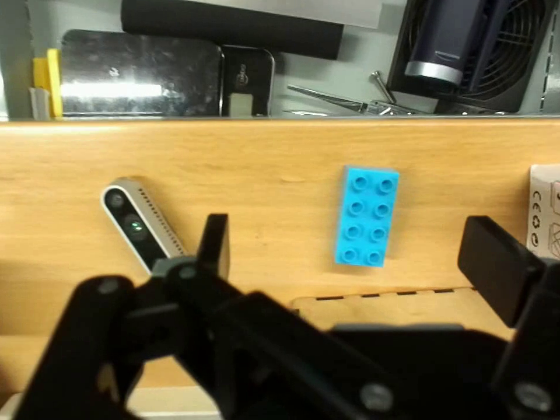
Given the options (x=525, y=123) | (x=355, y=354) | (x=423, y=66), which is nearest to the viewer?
(x=355, y=354)

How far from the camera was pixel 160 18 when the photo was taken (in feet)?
1.315

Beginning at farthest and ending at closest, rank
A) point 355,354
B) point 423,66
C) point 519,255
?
point 423,66 > point 519,255 > point 355,354

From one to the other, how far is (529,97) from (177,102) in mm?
341

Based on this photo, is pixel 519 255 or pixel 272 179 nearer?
pixel 519 255

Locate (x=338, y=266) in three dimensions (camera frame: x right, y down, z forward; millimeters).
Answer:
(44, 43, 324)

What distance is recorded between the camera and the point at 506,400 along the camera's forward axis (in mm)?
70

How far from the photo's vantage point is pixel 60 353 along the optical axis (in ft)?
0.270

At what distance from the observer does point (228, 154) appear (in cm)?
30.8

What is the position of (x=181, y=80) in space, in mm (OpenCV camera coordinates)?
(-96, -126, 415)

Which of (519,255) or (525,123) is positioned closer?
(519,255)

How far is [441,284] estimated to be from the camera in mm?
327

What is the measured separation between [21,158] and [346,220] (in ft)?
0.777

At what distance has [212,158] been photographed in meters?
0.309

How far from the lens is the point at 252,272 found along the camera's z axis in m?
0.325

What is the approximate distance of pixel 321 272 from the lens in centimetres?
32.5

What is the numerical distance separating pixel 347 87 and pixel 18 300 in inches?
13.99

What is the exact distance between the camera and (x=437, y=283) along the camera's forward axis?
1.071 ft

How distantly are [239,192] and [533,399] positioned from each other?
258mm

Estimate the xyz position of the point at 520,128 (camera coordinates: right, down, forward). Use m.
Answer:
(0.164, -0.056, 0.298)

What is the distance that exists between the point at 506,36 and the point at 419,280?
25.0 cm

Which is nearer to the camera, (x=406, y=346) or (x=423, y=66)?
(x=406, y=346)

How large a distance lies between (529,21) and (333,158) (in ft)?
0.842
